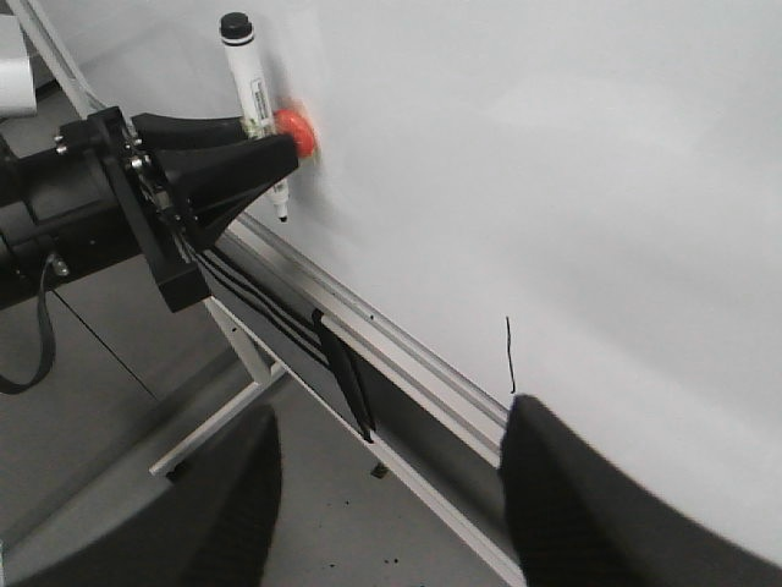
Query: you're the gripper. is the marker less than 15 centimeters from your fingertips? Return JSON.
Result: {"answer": false}
